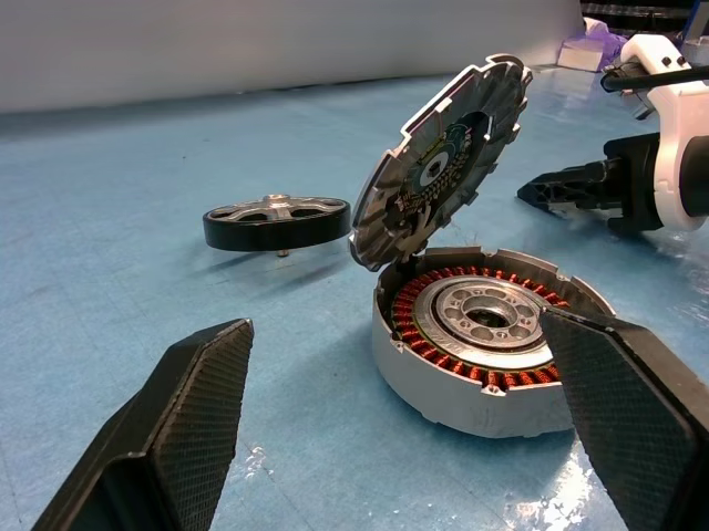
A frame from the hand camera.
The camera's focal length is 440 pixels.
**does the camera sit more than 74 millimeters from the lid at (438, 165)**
yes

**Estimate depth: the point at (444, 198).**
The range from the camera to the point at (444, 198) is 192 millimeters.

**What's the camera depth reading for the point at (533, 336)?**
Along the camera's viewing axis, the point at (533, 336) is 161 millimeters out.

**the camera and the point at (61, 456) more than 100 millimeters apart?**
yes

